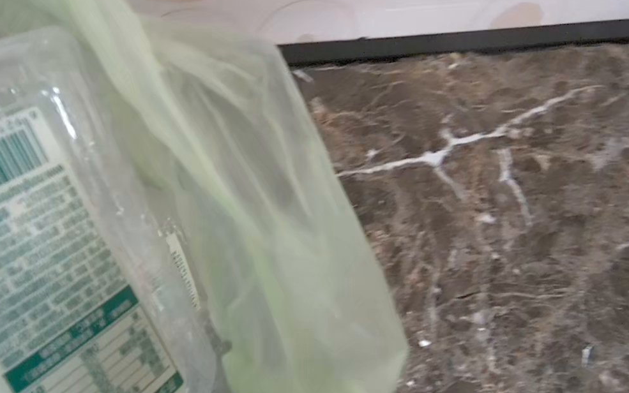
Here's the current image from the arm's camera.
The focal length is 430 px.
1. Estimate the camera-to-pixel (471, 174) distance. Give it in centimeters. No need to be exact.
40
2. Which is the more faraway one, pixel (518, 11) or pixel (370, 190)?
pixel (518, 11)
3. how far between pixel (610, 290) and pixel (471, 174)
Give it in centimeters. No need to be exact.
15
